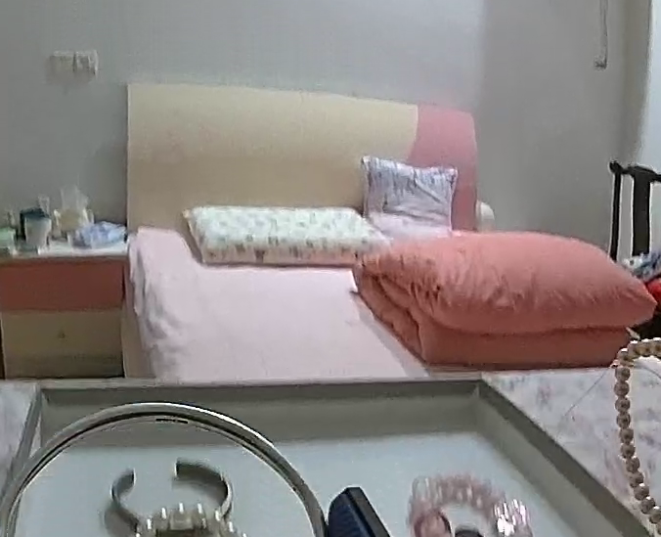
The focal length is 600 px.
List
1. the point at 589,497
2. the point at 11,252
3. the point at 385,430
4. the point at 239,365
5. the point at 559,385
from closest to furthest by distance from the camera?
the point at 589,497 < the point at 385,430 < the point at 559,385 < the point at 239,365 < the point at 11,252

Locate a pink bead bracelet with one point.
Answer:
(466, 522)

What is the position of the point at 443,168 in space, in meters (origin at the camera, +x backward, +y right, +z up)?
(-2.531, 0.492, 0.424)

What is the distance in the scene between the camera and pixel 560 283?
1406 mm

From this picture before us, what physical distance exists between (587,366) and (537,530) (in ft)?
4.17

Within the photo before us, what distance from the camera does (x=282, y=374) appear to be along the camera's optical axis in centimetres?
121.4

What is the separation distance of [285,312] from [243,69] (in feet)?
3.75

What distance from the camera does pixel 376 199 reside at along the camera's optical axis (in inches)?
93.45

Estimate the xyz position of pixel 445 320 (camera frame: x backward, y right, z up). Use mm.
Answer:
(-1327, 258, -108)

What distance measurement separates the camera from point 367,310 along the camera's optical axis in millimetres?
1661

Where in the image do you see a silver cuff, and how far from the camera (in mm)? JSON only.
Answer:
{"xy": [168, 485], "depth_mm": 320}

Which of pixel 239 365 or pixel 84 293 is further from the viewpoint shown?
pixel 84 293

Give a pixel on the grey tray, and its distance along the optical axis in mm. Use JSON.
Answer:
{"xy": [564, 466], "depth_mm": 356}

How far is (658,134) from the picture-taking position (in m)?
2.85

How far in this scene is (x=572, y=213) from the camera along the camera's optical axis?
9.793 feet

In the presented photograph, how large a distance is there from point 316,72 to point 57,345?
144.8cm

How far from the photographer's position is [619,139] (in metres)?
3.02

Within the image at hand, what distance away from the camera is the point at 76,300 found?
6.185 ft

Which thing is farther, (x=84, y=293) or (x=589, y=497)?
(x=84, y=293)

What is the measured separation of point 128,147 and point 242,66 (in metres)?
0.55
